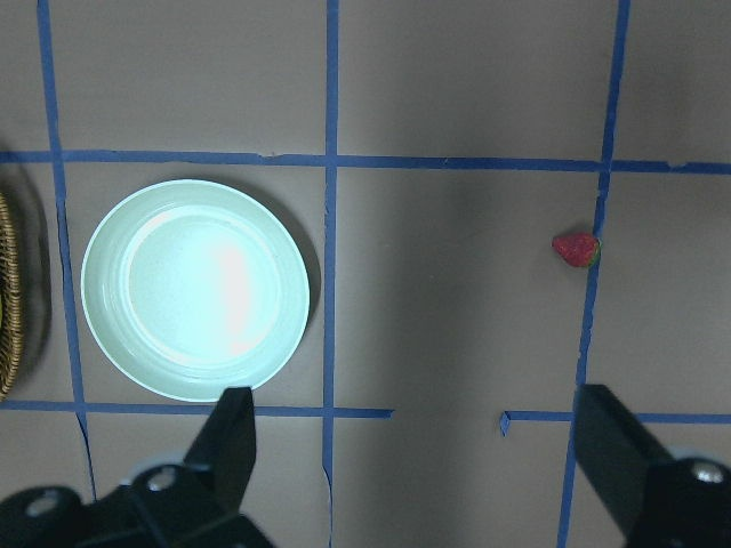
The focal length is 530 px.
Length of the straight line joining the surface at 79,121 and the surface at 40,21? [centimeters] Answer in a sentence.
The distance from the surface at 79,121 to the surface at 40,21 is 8.4cm.
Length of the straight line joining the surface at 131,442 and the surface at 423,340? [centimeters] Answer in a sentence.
The distance from the surface at 131,442 to the surface at 423,340 is 30.0cm.
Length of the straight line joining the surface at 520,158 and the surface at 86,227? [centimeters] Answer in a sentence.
The distance from the surface at 520,158 to the surface at 86,227 is 38.8cm.
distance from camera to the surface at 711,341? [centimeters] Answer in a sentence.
The distance between the lens and the surface at 711,341 is 49.9cm.
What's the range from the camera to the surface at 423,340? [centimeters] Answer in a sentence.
The picture puts the surface at 423,340 at a depth of 49.8cm.
